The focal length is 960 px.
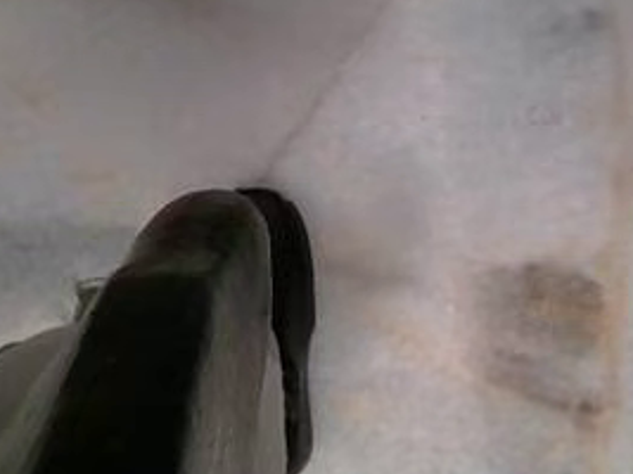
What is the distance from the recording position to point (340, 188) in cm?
64.9

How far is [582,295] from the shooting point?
0.647 meters

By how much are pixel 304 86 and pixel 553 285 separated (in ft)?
0.707

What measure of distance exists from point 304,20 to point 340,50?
3.2cm

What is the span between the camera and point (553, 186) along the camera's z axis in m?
0.640

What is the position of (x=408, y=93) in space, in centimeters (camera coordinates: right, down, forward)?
(6.2, -9.6, 63.8)

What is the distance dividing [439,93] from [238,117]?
0.449 feet

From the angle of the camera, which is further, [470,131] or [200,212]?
[470,131]

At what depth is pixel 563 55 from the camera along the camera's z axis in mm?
629

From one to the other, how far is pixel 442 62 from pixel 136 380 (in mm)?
589

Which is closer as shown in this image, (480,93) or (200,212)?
(200,212)

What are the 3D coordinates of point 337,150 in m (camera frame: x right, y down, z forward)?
(0.015, -0.059, 0.646)

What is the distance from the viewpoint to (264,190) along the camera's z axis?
2.135 feet

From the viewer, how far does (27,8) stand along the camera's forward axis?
0.651 metres

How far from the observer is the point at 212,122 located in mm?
650

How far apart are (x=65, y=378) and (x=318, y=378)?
1.984 ft

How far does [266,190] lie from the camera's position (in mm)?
651

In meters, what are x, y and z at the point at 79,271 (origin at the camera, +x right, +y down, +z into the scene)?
(-0.161, 0.023, 0.668)

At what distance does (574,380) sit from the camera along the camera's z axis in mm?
654

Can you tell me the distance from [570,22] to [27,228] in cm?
39.4
